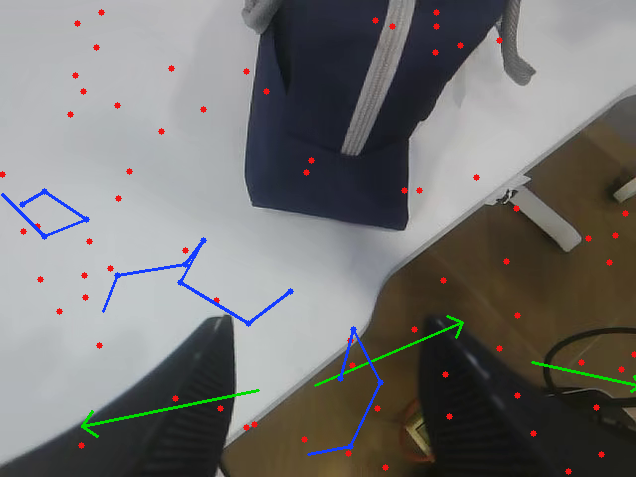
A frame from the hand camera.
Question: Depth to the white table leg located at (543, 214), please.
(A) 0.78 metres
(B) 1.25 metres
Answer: (B)

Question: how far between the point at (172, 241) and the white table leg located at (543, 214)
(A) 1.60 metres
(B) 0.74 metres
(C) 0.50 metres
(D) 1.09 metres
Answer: (D)

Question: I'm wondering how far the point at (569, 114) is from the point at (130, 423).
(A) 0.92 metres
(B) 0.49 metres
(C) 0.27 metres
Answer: (B)

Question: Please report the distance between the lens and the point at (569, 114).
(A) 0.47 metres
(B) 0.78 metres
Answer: (A)

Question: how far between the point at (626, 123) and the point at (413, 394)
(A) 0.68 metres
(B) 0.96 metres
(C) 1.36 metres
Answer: (B)

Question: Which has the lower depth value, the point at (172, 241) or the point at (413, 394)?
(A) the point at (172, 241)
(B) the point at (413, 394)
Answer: (A)

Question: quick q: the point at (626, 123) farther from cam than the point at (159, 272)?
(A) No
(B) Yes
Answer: (B)

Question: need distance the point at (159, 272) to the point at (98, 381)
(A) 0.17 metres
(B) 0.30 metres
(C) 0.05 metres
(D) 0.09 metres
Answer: (D)

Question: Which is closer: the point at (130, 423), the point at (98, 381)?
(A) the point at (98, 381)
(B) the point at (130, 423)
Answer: (B)

